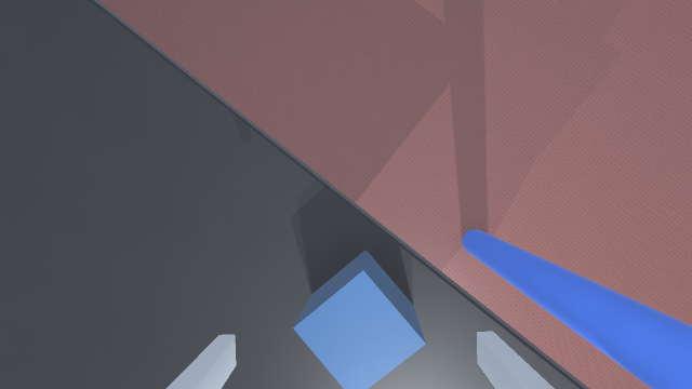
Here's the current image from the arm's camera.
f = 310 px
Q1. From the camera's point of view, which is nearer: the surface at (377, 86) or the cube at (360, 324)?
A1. The cube at (360, 324).

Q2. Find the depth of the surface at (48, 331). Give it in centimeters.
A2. About 25.9cm.

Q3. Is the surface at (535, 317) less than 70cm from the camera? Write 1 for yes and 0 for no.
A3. 0

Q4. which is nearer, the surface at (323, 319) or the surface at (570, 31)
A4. The surface at (323, 319).

